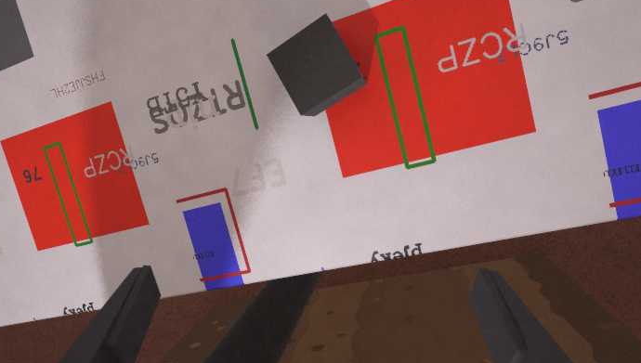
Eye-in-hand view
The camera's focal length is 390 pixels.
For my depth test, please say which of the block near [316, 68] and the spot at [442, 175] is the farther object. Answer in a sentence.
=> Looking at the block near [316, 68] and the spot at [442, 175], the one further back is the spot at [442, 175].
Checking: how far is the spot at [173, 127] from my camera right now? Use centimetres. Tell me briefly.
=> The spot at [173, 127] is at a depth of 34.5 cm.
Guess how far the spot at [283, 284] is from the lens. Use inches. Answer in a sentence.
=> The z-distance from the camera to the spot at [283, 284] is 27.4 in.
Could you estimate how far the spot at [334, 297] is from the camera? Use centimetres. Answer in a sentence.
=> Along the camera's viewing axis, the spot at [334, 297] is 115.7 cm out.
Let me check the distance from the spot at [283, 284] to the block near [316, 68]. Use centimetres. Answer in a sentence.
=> The spot at [283, 284] and the block near [316, 68] are 50.9 cm apart.
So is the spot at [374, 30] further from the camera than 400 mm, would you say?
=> No.
